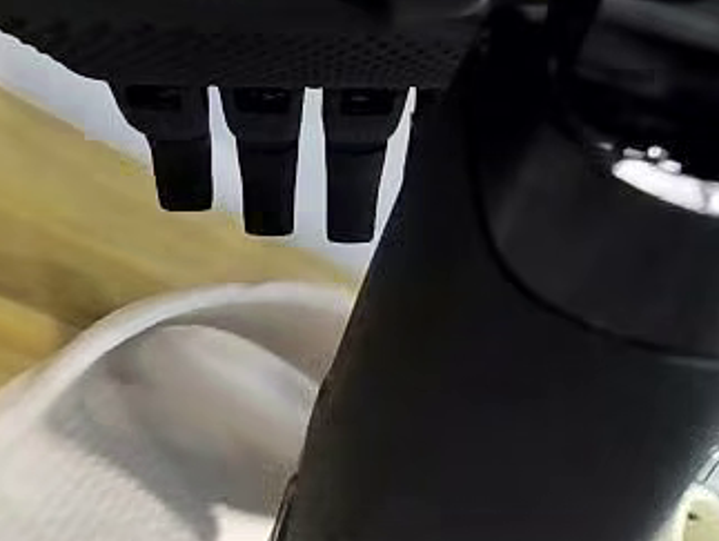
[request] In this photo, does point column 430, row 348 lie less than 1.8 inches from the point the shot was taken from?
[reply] No.
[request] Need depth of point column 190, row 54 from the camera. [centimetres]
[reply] 7.2 centimetres.
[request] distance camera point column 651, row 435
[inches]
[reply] 2.6 inches.
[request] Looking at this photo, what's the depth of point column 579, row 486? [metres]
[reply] 0.069 metres.
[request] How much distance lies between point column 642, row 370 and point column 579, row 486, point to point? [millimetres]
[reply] 16 millimetres.
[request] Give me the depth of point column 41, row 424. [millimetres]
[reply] 151 millimetres.
